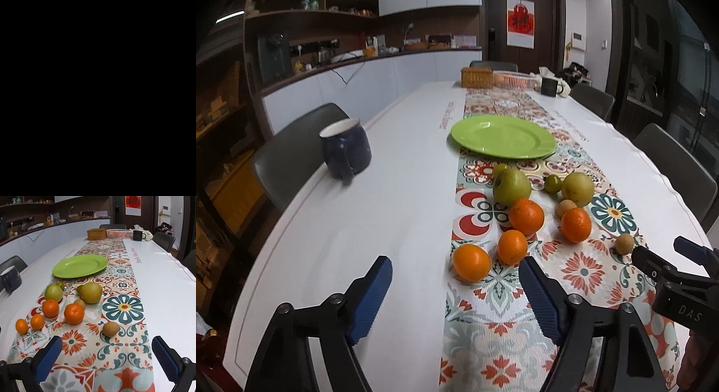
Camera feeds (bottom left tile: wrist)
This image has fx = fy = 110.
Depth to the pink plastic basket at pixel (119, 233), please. 0.88 metres
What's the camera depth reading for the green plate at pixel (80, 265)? 0.44 metres
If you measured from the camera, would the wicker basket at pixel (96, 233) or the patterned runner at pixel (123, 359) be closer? The patterned runner
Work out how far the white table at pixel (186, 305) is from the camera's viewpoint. 0.22 metres
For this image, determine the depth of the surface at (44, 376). 0.06 metres
